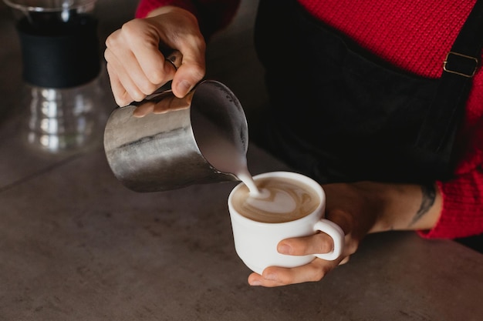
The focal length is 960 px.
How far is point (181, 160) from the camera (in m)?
0.85
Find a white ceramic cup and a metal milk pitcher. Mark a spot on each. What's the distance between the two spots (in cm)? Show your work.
White ceramic cup: pixel (270, 235), depth ≈ 85.1 cm
Metal milk pitcher: pixel (178, 138), depth ≈ 84.6 cm
Difference in the image plane ≈ 11.7 cm
Depth difference = 85.1 − 84.6 = 0.5 cm
Total distance = √(difference in the image plane² + depth difference²) = √(11.7² + 0.5²) = 11.7 cm
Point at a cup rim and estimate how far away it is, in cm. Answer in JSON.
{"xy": [285, 175], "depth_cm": 94.3}
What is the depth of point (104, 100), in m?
1.30
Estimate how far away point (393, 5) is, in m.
1.05
